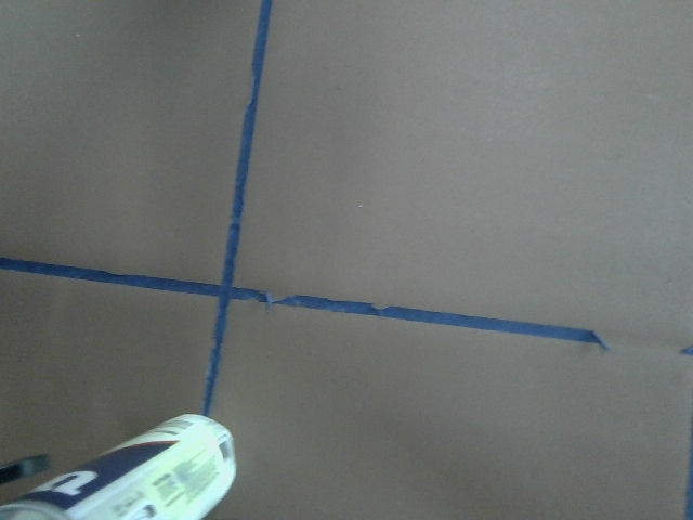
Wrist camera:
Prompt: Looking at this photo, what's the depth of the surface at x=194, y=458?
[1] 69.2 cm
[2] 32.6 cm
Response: 2

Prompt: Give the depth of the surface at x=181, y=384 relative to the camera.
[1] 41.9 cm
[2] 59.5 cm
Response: 1

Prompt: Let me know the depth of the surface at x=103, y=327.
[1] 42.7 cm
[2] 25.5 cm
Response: 1

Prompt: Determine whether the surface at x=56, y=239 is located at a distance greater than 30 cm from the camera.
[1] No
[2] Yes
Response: 2

